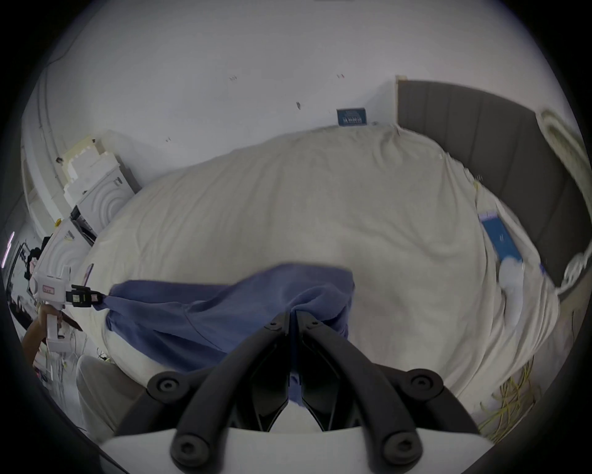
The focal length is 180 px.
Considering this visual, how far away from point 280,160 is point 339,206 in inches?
14.77

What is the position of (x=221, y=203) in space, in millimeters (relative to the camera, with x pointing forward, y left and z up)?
(493, 226, 102)

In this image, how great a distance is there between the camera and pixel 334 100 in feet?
2.652

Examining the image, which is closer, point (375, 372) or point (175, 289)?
point (375, 372)

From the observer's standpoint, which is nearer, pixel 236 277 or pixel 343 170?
pixel 236 277

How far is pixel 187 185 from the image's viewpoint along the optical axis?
710 mm

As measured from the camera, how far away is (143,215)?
629 mm

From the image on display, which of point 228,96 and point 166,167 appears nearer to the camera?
point 228,96

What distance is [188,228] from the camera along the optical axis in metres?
0.446

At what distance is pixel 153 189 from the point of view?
2.987ft

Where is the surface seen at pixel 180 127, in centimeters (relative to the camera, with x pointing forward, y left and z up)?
(90.2, 81.9, 77.7)

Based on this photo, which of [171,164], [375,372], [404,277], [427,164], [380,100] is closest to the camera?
[375,372]

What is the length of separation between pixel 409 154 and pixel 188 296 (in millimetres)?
739

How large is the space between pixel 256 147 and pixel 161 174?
1004mm

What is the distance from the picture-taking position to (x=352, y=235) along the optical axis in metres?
0.314

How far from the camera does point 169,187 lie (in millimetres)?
801

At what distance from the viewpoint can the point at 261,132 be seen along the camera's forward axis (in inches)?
38.34

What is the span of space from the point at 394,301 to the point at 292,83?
111.9cm

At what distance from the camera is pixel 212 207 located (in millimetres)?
491

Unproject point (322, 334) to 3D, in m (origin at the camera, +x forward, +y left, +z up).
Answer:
(0.075, -0.013, -0.046)

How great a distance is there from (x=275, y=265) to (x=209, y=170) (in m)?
0.736

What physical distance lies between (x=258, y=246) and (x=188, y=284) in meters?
0.169

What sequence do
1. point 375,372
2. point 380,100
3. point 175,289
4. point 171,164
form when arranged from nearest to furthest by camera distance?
point 375,372 < point 175,289 < point 380,100 < point 171,164
